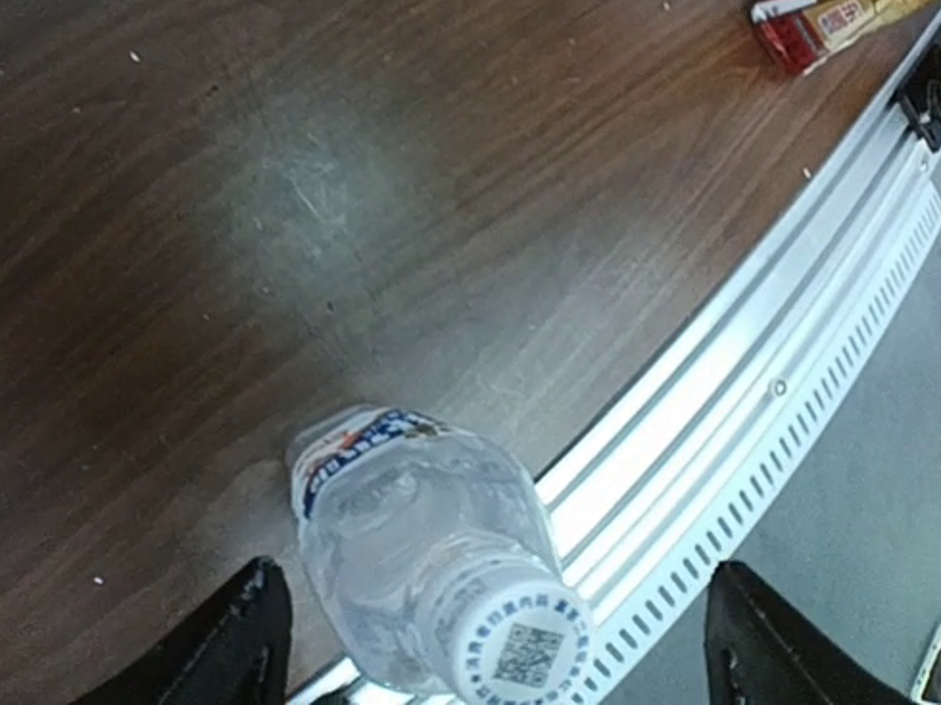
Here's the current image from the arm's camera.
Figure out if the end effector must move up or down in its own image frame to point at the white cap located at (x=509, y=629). Move down in the image.
